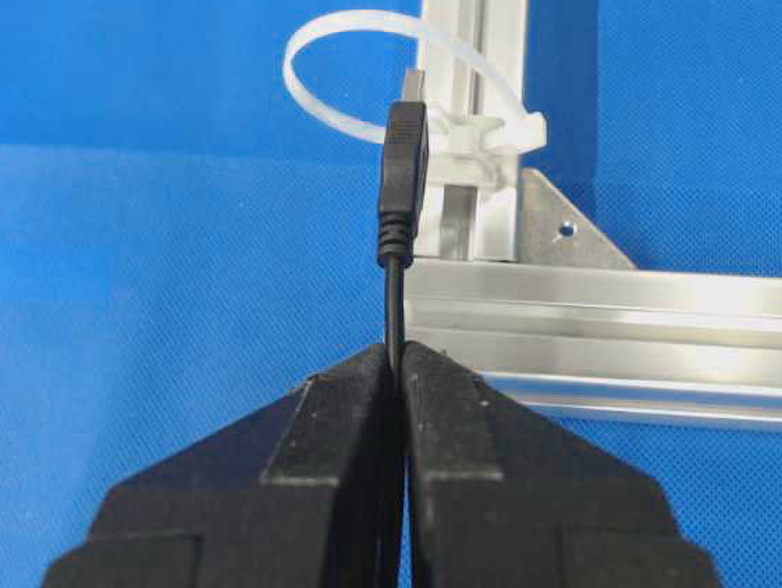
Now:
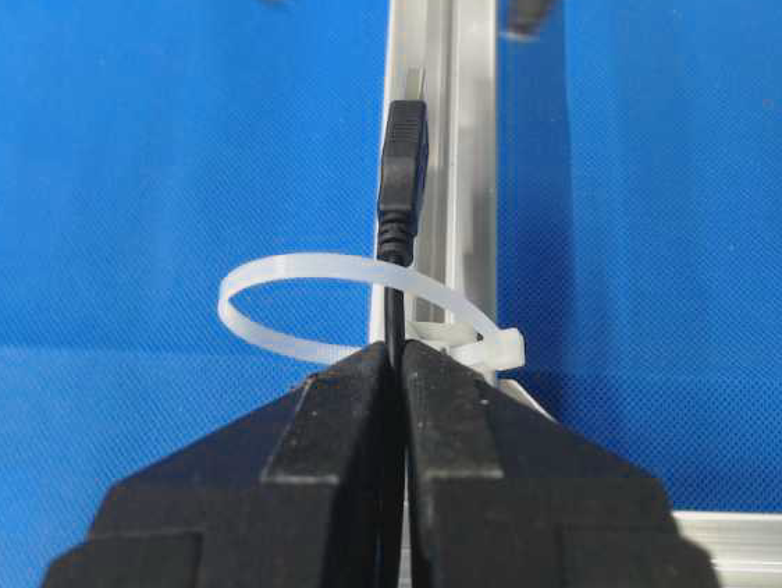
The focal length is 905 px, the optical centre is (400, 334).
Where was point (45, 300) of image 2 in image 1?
[121, 112]
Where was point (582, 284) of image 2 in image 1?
[602, 108]
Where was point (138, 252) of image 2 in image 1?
[204, 73]
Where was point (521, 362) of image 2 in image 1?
[543, 143]
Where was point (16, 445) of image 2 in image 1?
[96, 229]
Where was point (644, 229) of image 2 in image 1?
[662, 62]
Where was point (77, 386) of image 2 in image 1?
[149, 183]
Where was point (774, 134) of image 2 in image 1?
out of view
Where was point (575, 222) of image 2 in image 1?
[598, 55]
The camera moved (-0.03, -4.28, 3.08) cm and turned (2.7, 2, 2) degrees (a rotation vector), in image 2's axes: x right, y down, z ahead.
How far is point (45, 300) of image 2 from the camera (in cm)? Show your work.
Match in image 1: (121, 112)
Lens distortion: small
With the camera's turn undone = (121, 112) rotated by (-2.7, -2, -2) degrees = (82, 165)
Parallax in y = 165 - 300 = -135 px
Pixels from centre = 165 - 334 = -169 px
Depth = (focal length · move down - pixels from centre · move ahead) / parallax = (905 · (-4.28) - (-169) · 3.08) / (-135) = (-3873.4 - (-520.52)) / (-135) = -3352.88 / (-135) = 24.8 cm
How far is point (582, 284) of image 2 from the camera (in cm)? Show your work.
Match in image 1: (602, 108)
Lens distortion: small
With the camera's turn undone = (602, 108) rotated by (-2.7, -2, -2) degrees = (560, 148)
Parallax in y = 148 - 284 = -136 px
Pixels from centre = 148 - 334 = -186 px
Depth = (focal length · move down - pixels from centre · move ahead) / parallax = (905 · (-4.28) - (-186) · 3.08) / (-136) = (-3873.4 - (-572.88)) / (-136) = -3300.52 / (-136) = 24.3 cm
